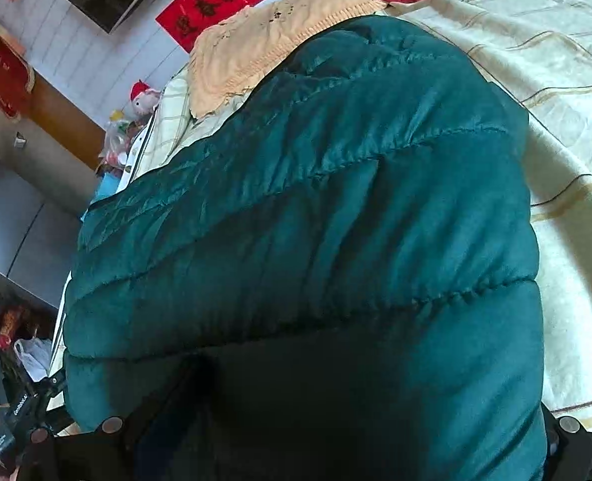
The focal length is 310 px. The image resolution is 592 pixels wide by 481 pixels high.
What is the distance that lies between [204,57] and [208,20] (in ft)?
0.862

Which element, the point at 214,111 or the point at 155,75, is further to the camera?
the point at 155,75

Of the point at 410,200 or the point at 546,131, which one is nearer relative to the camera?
the point at 410,200

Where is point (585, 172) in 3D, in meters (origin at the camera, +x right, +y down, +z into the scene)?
(0.130, -0.036, 0.092)

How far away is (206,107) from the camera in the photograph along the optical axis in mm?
869

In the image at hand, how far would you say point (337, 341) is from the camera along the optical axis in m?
0.071

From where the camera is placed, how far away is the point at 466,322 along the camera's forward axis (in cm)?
5.7

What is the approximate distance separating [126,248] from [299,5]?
33.70 inches

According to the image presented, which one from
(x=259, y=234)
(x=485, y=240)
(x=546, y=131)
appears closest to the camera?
(x=485, y=240)

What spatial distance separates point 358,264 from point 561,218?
0.111m

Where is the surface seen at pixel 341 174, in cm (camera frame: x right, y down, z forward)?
(1.3, -1.9, 8.6)

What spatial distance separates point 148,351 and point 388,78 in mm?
143

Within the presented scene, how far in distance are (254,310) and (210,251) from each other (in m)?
0.031

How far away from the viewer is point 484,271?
0.060m

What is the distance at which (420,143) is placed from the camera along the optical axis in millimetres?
78

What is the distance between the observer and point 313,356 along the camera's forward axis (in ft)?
0.243

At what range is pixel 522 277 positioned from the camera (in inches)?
2.29

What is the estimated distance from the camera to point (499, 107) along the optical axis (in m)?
0.078

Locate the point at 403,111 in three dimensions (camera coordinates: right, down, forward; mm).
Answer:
(31, -39, 83)

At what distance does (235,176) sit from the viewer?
11.4 centimetres

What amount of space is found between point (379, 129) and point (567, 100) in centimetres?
16.8

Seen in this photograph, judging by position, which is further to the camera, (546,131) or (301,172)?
(546,131)

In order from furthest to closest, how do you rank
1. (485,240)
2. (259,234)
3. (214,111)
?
(214,111) → (259,234) → (485,240)
